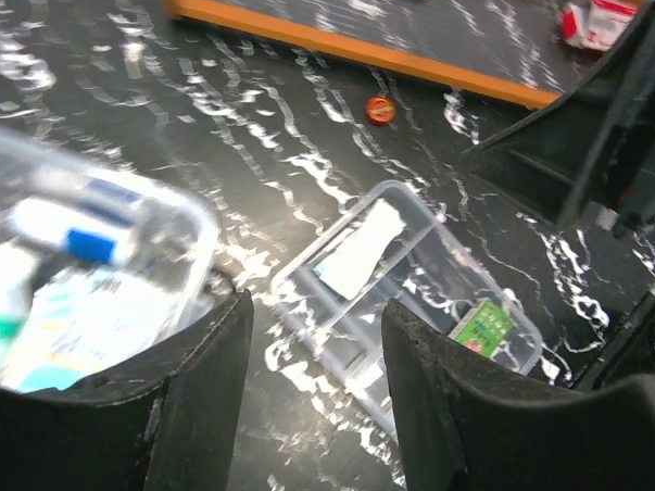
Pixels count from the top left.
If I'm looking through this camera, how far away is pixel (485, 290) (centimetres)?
39.7cm
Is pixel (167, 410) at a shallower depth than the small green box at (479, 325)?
yes
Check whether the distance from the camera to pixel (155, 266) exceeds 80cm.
no
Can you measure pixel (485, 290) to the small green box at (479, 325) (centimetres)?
4.6cm
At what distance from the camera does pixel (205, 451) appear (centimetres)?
9.5cm
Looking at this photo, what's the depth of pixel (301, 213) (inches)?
14.7in
